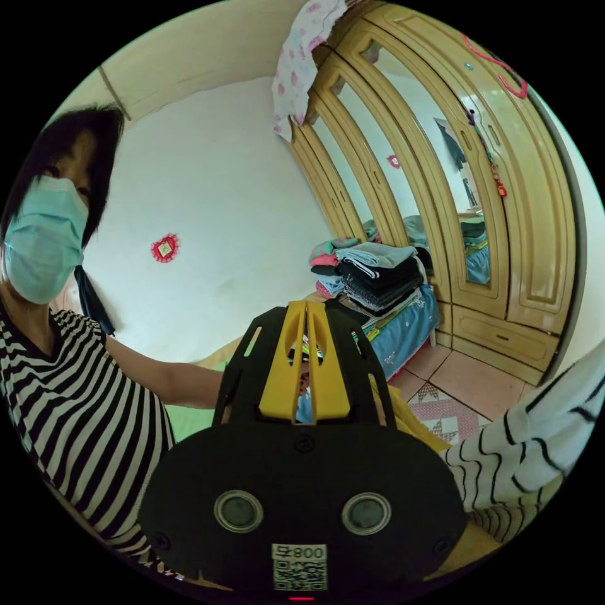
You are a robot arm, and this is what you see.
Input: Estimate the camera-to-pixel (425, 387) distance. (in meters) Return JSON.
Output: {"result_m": 1.25}
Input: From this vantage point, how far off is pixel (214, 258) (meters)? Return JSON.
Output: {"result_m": 1.92}
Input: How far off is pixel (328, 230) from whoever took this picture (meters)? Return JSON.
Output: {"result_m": 2.21}
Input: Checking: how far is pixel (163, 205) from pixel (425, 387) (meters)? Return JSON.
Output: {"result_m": 3.43}
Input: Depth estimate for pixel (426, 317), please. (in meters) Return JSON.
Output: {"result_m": 1.18}
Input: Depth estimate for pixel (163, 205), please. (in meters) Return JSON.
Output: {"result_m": 1.52}
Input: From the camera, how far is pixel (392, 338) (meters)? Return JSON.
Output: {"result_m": 1.11}
